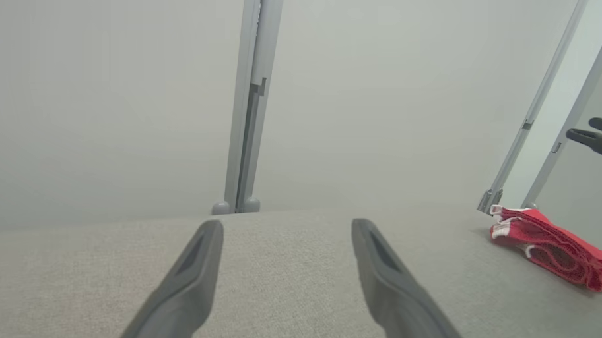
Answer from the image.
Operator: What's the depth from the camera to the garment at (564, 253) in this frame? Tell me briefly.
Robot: 15.5 inches from the camera.
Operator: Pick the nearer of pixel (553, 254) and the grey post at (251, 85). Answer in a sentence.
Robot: The closer one is pixel (553, 254).
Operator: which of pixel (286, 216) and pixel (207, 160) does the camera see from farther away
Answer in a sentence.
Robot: My answer is pixel (207, 160).
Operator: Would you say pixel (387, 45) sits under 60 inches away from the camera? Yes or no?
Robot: Yes.
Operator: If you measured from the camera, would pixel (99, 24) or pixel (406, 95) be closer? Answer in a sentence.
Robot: It looks like pixel (99, 24) is nearer.
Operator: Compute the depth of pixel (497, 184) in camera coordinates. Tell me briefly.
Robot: 47.1 inches from the camera.
